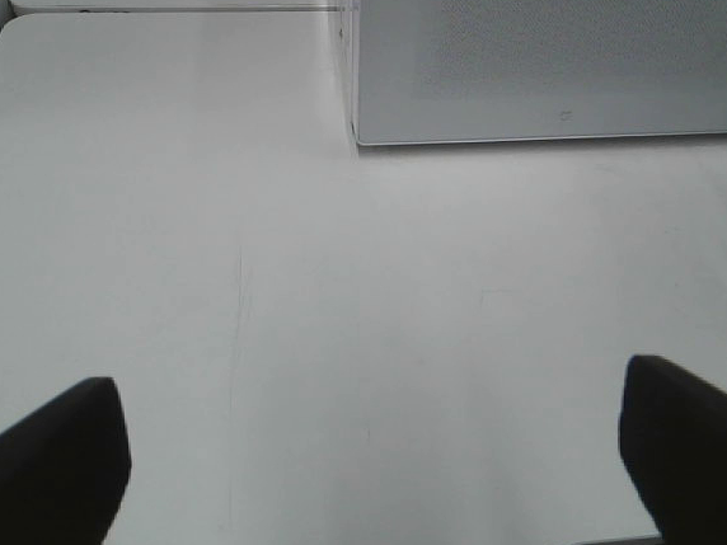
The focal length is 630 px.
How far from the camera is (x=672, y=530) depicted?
0.347 feet

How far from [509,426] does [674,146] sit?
0.32m

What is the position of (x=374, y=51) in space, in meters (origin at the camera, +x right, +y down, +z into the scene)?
(0.008, -0.159, 0.450)

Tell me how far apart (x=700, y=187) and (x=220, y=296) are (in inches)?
15.48

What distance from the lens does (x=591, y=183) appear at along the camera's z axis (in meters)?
0.51

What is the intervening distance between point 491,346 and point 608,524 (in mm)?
122

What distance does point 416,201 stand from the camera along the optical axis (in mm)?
498

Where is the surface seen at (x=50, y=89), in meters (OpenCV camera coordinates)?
(-0.287, -0.168, 0.584)

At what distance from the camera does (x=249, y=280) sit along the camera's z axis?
1.465 ft

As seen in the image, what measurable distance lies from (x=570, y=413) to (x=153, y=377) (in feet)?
0.85

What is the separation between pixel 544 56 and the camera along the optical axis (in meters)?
0.47

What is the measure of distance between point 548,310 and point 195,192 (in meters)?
0.29

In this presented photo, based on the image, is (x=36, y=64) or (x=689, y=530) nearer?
(x=689, y=530)

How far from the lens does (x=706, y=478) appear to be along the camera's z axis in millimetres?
95

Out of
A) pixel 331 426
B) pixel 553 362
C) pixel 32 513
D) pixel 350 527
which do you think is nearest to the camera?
pixel 32 513

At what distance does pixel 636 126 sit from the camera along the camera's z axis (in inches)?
20.91

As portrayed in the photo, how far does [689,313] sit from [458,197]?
7.35 inches

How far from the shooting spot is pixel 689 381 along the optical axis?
10.5 centimetres

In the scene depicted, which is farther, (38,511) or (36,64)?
(36,64)

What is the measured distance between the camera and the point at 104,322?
0.42 m

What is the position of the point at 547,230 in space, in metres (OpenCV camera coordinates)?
(0.142, -0.032, 0.480)

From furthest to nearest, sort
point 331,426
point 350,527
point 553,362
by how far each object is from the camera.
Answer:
1. point 553,362
2. point 331,426
3. point 350,527
